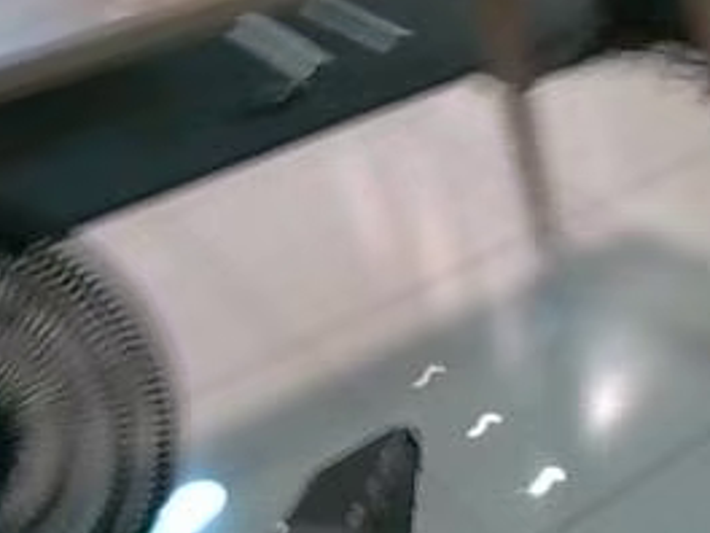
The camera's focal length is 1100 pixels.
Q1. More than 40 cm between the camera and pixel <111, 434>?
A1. yes

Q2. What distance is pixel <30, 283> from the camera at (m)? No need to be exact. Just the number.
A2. 0.79

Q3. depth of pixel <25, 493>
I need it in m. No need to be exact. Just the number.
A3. 0.76

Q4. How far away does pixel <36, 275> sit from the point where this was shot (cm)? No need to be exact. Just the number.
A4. 79

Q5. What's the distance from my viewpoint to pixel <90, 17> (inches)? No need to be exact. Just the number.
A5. 26

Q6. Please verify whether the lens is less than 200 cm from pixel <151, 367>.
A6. yes

